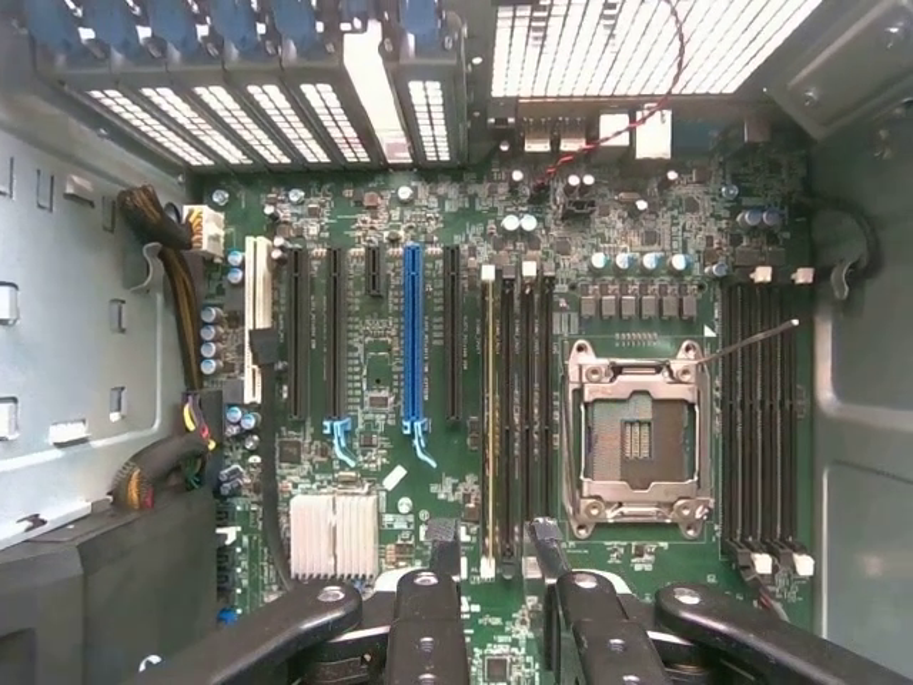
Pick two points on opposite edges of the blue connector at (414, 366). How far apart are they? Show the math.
Real size ≈ 11.0 cm
Edges: (407, 243), (420, 458)
Apparent size = √((420 − 407)² + (458 − 243)²) = 215 px
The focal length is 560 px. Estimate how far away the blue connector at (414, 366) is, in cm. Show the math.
Depth = focal length × real size ÷ apparent size = 560 × 11.0 ÷ 215 = 28.7 cm
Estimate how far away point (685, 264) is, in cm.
28.7
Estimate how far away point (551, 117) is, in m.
0.280
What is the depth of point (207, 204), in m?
0.304
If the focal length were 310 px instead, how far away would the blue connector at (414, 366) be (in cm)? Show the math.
Depth = focal length × real size ÷ apparent size = 310 × 11.0 ÷ 215 = 15.9 cm
